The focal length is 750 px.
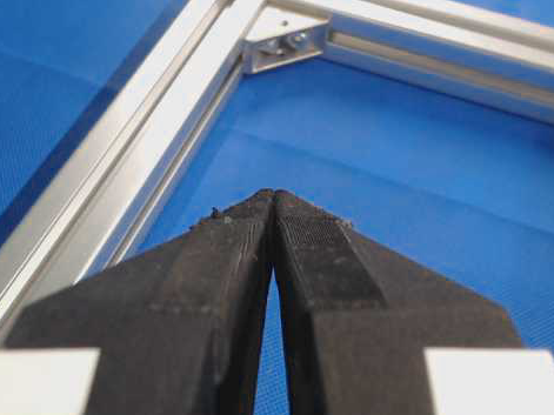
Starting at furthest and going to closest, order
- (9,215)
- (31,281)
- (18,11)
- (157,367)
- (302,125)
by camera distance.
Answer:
(18,11) > (302,125) > (9,215) > (31,281) > (157,367)

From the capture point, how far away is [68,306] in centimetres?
7.8

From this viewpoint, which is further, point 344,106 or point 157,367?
point 344,106

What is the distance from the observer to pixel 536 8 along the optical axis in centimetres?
38.8

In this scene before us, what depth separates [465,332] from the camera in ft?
0.239

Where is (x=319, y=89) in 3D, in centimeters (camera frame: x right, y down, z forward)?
(1.9, -5.3, 33.8)

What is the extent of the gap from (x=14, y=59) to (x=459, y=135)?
20.2cm

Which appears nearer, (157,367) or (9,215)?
(157,367)

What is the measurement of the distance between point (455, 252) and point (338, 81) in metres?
0.102

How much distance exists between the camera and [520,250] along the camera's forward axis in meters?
0.287

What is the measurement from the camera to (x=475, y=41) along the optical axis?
1.051ft

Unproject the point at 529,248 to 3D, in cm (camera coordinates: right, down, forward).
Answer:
(9.7, 1.6, 28.8)

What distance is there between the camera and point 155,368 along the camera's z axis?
6.8 cm

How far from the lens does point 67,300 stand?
0.079m

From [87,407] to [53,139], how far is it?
259 millimetres

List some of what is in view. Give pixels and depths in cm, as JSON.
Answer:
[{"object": "corner bracket", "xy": [282, 37], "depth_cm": 33.3}]

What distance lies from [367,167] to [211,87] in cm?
7.2

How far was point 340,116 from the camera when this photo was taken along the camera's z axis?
32.7 cm
